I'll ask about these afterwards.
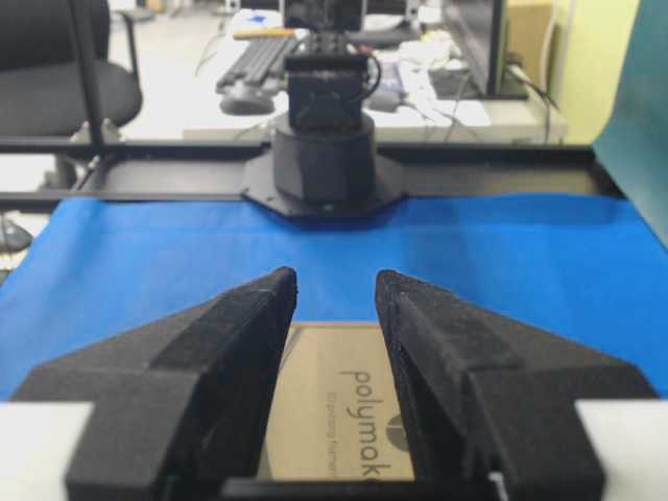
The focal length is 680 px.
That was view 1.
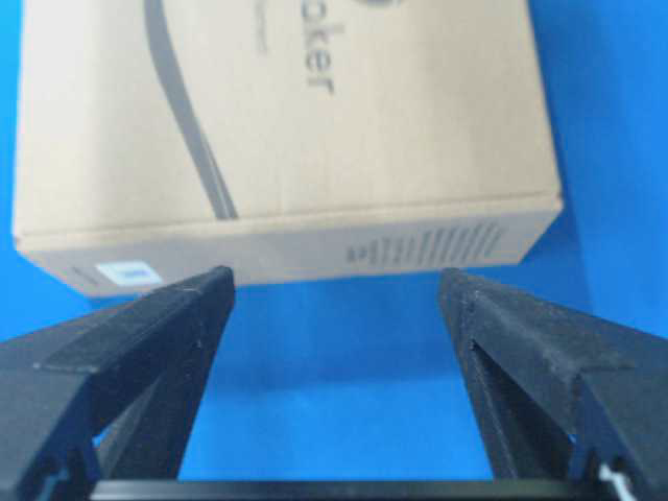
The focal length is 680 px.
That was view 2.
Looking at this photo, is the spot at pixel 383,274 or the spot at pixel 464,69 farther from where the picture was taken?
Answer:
That's the spot at pixel 383,274.
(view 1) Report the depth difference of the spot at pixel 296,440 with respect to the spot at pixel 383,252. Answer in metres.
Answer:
Depth difference is -0.155 m.
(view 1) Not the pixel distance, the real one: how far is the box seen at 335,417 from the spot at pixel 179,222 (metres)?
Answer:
Estimated: 0.252 m.
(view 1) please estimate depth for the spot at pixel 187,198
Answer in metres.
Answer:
Around 0.592 m.
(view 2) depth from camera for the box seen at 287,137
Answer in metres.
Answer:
Somewhere near 0.264 m.
